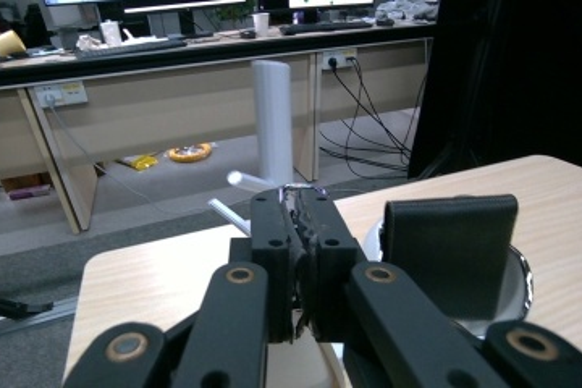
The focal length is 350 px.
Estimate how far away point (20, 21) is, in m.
1.754
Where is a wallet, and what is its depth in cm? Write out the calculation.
Position in the image: (447, 235)
Edges: (382, 257), (506, 257)
Span in the image = 506 - 382 = 124 px
True span ≈ 9.7 cm
Depth = focal length × true span / span in the image = 350 × 9.7 / 124 = 27.4 cm
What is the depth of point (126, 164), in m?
2.304
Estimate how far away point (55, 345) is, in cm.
110.9
